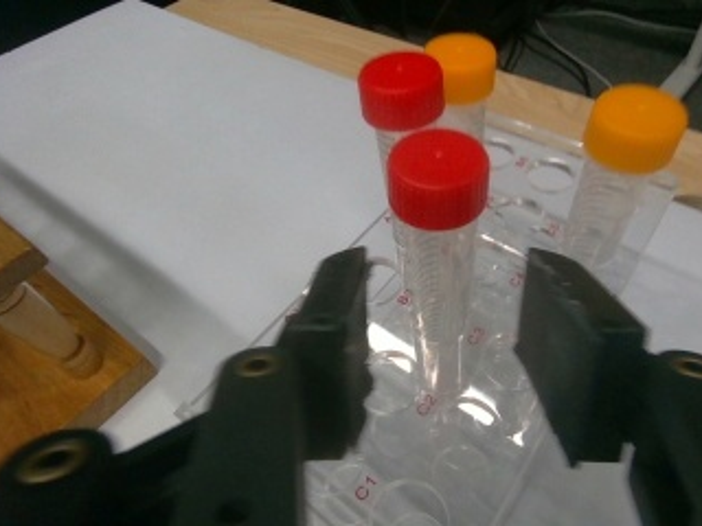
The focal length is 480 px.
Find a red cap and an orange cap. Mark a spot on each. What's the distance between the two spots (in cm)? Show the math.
Red cap: at (439, 158), depth: about 9.4 cm
Orange cap: at (637, 126), depth: about 10.6 cm
Difference in the image plane: about 4.6 cm
Depth difference = 10.6 - 9.4 = 1.2 cm
Distance = sqrt(difference in the image plane^2 + depth difference^2) = sqrt(4.6^2 + 1.2^2) = 4.8 cm
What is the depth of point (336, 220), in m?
0.264
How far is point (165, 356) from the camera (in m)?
0.217
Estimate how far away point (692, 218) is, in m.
0.248
